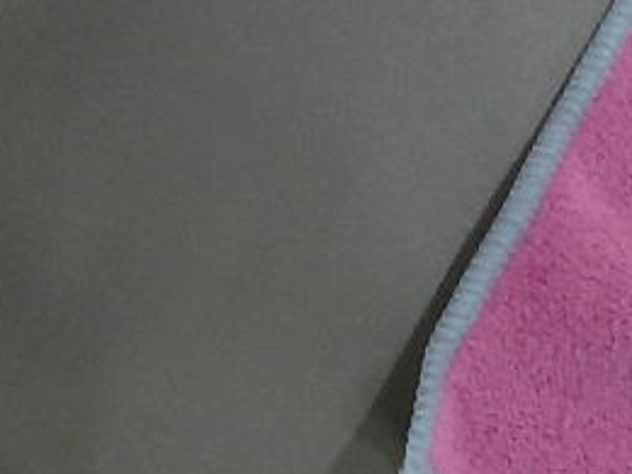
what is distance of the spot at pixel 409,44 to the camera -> 0.225 meters.
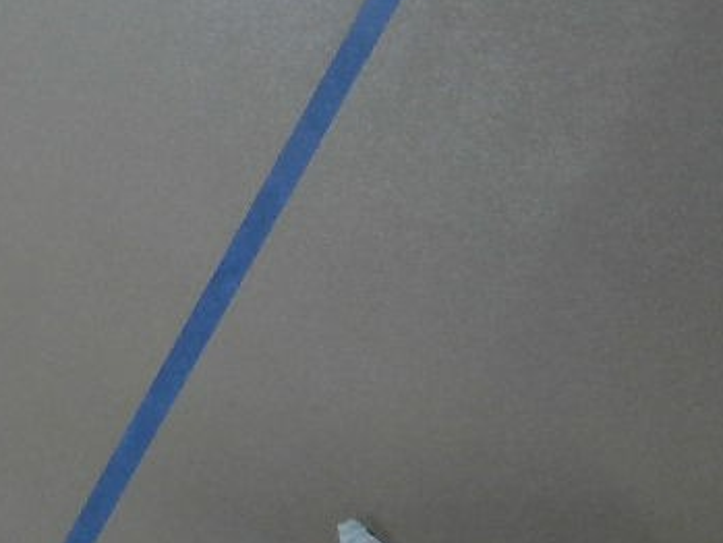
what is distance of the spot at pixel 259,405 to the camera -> 0.257 meters.
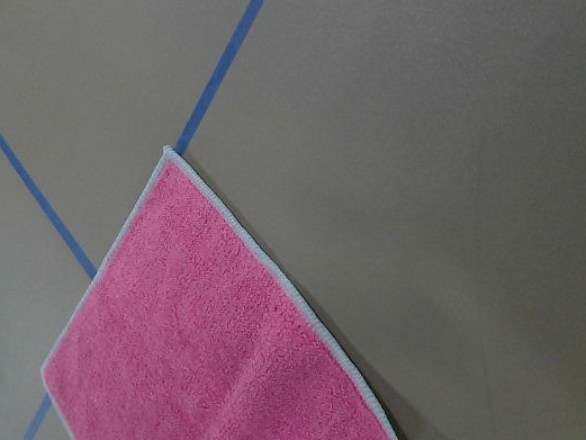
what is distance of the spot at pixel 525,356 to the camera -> 0.229 meters.
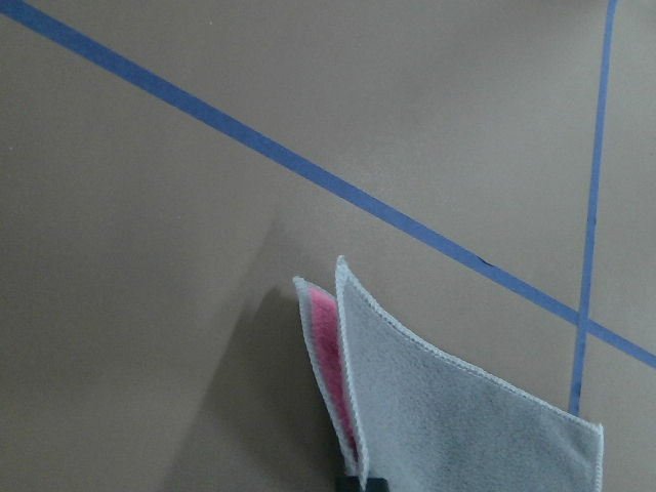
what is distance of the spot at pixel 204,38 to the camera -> 0.239 meters.
